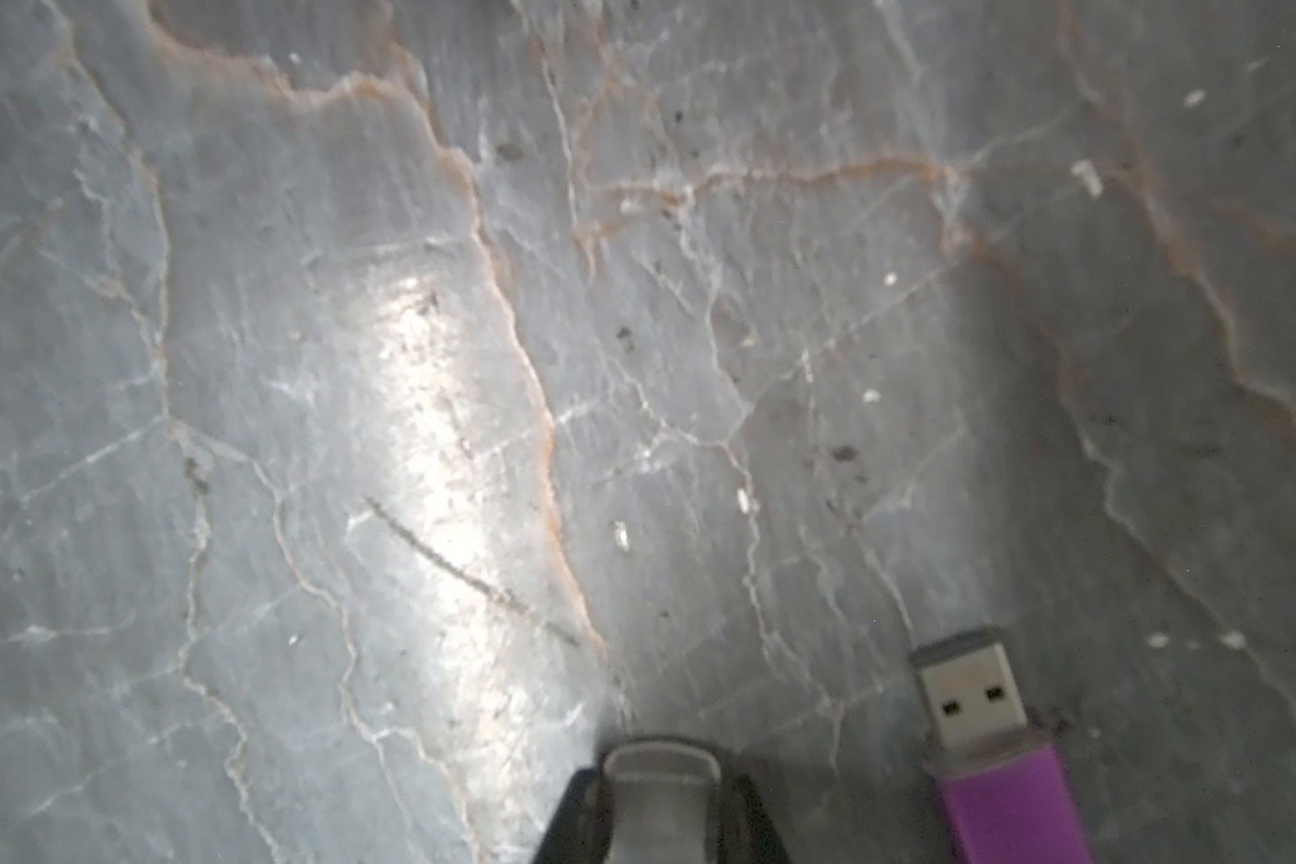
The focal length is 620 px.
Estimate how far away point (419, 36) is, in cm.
8.3
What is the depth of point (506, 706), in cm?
9.7
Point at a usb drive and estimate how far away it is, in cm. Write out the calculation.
Pixel: (992, 758)
Edge pixels: (951, 825), (1067, 785)
Apparent size = √((1067 - 951)² + (825 - 785)²) = 123 px
True size ≈ 1.6 cm
Distance from the camera = focal length × true size / apparent size = 620 × 1.6 / 123 = 8.1 cm
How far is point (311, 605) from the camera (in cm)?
9.7
